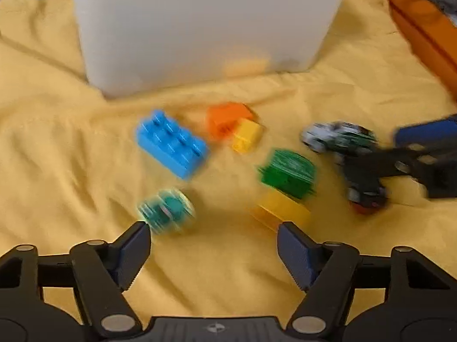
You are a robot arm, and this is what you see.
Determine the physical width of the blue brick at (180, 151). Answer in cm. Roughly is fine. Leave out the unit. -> 3
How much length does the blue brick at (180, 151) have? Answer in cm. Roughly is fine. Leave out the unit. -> 5
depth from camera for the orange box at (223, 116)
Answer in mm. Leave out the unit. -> 244
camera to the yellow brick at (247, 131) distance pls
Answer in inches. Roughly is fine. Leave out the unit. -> 9
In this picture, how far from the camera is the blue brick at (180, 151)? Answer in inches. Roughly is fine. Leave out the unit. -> 8
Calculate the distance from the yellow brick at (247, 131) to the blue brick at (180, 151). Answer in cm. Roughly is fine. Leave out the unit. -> 5
